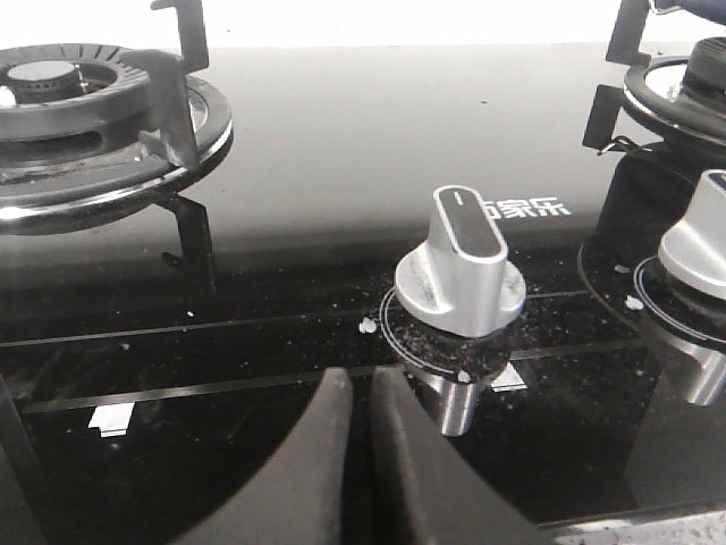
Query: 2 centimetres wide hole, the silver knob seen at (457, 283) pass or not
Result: no
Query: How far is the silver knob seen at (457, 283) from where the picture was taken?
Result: ~16.2 centimetres
